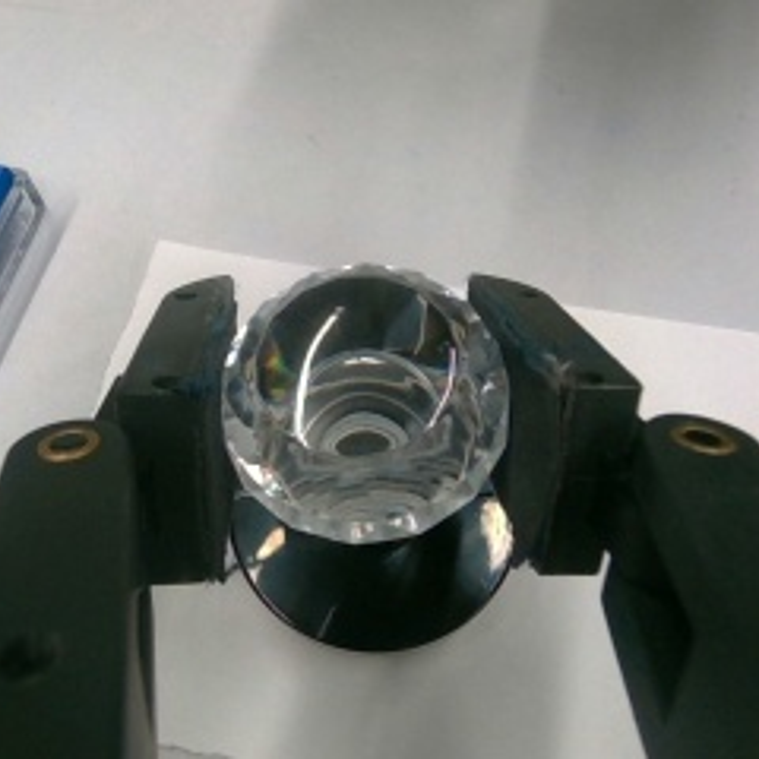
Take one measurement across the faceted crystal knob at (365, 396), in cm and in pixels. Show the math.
Actual span ≈ 3.5 cm
Endpoints: (365, 267), (365, 542)
Span in pixels = 542 − 267 = 275 px
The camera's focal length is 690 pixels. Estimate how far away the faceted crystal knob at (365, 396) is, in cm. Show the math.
Depth = focal length × actual span ÷ span in pixels = 690 × 3.5 ÷ 275 = 8.8 cm
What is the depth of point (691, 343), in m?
0.152
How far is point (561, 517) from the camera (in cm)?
8.2
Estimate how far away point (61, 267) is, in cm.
16.7
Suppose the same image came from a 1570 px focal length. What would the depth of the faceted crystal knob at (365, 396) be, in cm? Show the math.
Depth = focal length × actual span ÷ span in pixels = 1570 × 3.5 ÷ 275 = 20.0 cm
